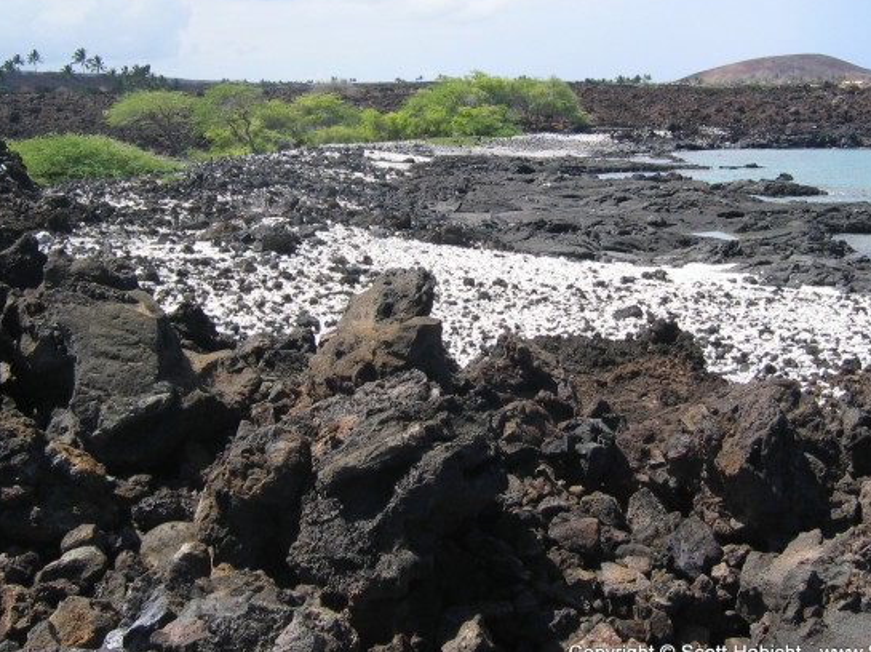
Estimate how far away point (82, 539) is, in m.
5.438
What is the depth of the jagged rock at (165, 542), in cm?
556.2
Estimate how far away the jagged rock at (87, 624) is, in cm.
465.2
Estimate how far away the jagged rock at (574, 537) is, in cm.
571.5
